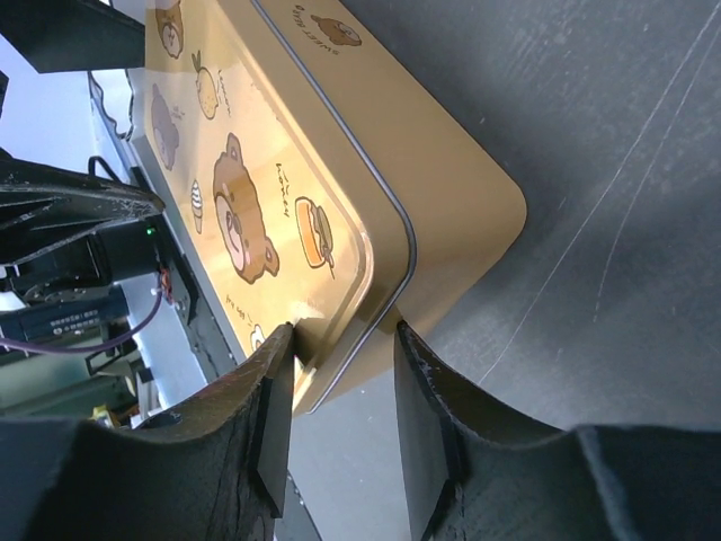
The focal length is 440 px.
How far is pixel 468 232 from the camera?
11.7 cm

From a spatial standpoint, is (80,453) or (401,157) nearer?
(80,453)

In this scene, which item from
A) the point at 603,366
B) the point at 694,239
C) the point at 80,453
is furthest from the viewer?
the point at 603,366

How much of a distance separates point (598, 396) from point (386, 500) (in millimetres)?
170

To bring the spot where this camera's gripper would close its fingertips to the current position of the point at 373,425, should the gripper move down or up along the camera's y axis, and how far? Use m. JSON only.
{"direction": "down", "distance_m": 0.065}

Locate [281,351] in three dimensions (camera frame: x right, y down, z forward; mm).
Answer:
(-21, 20, 116)

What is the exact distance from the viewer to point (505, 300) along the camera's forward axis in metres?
0.151

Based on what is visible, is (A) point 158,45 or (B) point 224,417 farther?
(A) point 158,45

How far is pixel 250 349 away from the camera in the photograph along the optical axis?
18.6 centimetres

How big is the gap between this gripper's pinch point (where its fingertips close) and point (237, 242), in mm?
59

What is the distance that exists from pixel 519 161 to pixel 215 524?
12.1 cm

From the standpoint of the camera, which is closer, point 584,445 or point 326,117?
point 584,445

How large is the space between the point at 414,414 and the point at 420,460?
0.012m

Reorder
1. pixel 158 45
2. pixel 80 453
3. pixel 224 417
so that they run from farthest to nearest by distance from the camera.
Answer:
pixel 158 45, pixel 224 417, pixel 80 453

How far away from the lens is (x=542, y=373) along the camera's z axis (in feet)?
0.483

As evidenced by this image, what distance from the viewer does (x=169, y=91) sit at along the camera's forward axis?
0.197m

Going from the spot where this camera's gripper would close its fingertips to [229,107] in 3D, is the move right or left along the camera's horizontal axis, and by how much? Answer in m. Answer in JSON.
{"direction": "left", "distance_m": 0.041}

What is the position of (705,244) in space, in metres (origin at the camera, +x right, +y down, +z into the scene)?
(0.080, -0.007, 0.101)

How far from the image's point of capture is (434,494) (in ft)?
0.261

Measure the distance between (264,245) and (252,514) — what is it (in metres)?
0.092

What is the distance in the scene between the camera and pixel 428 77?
15.1cm

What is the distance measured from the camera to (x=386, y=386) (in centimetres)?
22.7

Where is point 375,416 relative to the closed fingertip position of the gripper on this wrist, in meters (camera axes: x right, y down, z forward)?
(0.012, 0.058, 0.095)

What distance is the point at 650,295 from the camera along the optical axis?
11.3 centimetres

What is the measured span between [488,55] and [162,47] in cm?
14.4

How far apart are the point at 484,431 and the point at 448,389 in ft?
0.079

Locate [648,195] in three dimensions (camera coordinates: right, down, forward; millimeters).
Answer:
(71, -19, 108)
